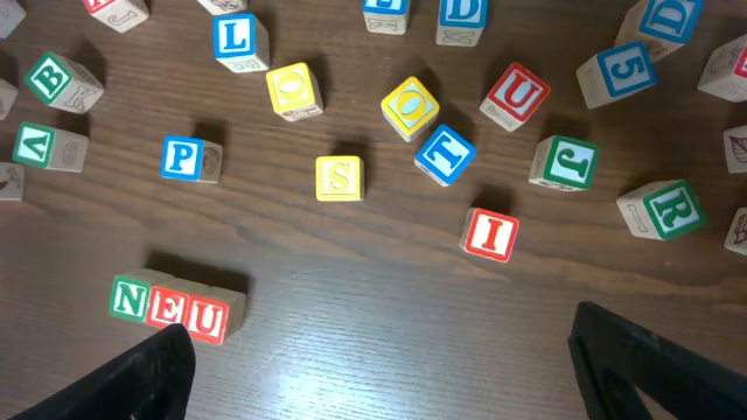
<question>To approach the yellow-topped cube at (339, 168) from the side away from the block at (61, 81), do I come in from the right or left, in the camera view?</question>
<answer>right</answer>
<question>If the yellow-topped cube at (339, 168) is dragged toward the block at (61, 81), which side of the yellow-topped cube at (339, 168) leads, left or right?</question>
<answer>left</answer>
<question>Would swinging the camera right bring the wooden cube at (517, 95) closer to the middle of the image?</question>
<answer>yes</answer>
